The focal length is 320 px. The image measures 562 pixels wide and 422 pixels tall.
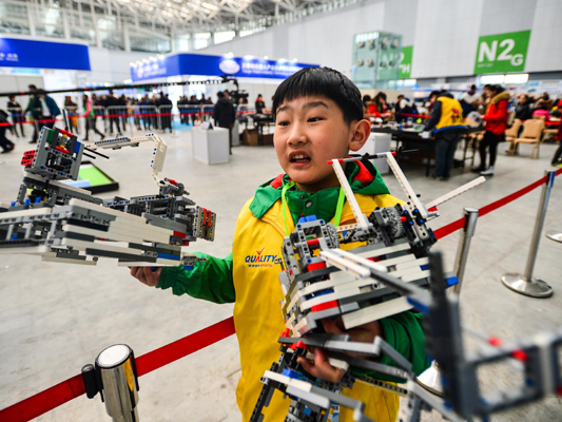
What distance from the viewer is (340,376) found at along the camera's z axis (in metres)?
0.68

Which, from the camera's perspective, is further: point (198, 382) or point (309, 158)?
point (198, 382)

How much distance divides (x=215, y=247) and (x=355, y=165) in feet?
9.57

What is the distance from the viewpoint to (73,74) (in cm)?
1875

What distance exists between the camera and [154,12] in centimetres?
2549

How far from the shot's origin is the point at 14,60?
549 inches

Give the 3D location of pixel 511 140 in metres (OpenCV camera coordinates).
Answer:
(6.23, -1.89, 8.92)

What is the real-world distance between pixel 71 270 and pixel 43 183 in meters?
3.02

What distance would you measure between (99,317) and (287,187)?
2326mm

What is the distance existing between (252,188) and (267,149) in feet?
16.8

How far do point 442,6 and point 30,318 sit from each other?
20.5 meters

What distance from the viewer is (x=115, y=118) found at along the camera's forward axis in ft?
47.4

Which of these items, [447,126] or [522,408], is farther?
[447,126]

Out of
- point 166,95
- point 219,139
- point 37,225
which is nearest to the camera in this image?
point 37,225

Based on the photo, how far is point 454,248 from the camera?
146 inches

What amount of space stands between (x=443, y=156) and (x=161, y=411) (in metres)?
6.43

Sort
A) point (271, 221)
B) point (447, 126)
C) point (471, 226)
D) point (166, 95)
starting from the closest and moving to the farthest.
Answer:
point (271, 221)
point (471, 226)
point (447, 126)
point (166, 95)

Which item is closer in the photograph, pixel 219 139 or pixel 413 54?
pixel 219 139

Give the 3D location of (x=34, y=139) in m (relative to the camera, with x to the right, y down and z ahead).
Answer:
(-8.00, -2.31, 10.32)

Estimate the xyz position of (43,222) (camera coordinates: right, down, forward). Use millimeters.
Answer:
(-583, 27, 783)

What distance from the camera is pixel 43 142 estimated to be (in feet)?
2.77

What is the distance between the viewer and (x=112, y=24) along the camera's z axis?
82.7 ft

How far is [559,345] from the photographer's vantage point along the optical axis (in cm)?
34
